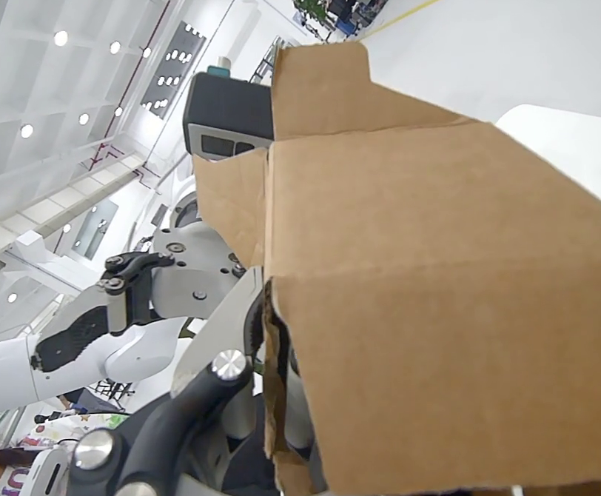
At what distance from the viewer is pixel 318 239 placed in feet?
0.271

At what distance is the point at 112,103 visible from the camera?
20.163 feet

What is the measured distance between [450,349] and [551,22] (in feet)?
6.504

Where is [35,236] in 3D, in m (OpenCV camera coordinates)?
(-3.726, -0.180, 4.710)

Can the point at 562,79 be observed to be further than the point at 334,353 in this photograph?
Yes

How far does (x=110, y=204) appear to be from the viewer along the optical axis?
228.92 inches

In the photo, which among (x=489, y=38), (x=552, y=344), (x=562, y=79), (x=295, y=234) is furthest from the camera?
(x=489, y=38)

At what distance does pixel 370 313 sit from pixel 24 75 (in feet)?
19.474

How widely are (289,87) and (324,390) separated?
103 mm

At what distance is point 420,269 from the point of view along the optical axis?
7.1 cm

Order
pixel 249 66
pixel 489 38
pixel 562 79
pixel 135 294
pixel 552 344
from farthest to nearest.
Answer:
pixel 249 66 > pixel 489 38 > pixel 562 79 > pixel 135 294 > pixel 552 344

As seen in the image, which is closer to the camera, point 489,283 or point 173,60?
point 489,283

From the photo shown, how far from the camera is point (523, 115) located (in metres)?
0.438

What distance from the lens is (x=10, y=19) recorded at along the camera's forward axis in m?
3.720

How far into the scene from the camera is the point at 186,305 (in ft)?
0.695

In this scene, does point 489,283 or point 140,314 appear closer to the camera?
point 489,283

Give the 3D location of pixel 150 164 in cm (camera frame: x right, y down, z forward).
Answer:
(-265.9, -149.7, 616.1)

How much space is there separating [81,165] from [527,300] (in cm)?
732.5

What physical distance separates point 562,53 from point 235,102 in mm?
1669

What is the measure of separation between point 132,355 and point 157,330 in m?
0.046

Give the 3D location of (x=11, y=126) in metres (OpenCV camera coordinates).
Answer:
(-3.854, -1.640, 4.443)

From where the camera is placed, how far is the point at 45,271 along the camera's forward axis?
469.1 cm

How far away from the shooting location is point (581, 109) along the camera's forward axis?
1105 millimetres
